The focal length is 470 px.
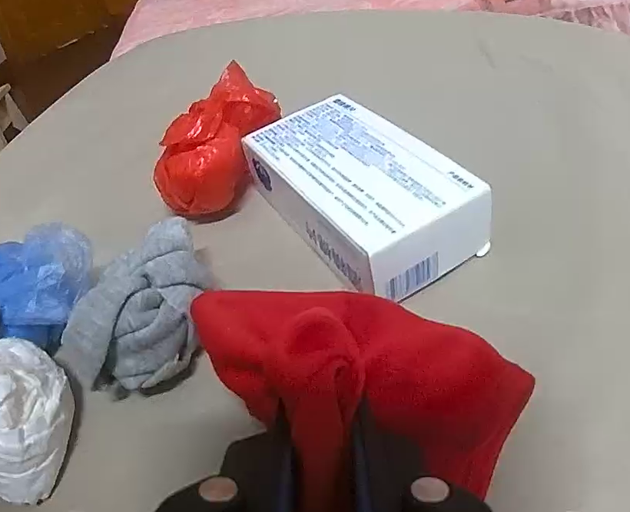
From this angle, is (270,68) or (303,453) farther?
(270,68)

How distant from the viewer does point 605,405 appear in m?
0.13

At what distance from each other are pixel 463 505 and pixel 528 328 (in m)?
0.10

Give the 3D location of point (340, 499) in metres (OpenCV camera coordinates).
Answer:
(0.005, 0.051, 0.089)

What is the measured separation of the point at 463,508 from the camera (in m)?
0.07

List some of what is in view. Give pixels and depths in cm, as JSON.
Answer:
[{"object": "white box", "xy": [375, 191], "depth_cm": 16.8}, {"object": "red cloth", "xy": [382, 390], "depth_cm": 11.0}, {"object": "counter", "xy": [590, 152], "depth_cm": 21.3}]

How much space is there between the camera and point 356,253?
6.15 inches

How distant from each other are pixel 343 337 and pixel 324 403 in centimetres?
2.0

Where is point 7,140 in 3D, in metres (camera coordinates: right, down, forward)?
(-1.406, -0.552, 1.781)

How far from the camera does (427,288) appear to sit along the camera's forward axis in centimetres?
17.3

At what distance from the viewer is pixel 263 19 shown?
0.42 meters

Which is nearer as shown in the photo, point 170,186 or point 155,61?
point 170,186

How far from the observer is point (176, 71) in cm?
38.3

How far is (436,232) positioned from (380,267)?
23mm

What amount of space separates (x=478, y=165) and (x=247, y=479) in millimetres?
188

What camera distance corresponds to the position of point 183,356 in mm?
157

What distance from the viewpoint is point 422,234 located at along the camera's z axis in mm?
154
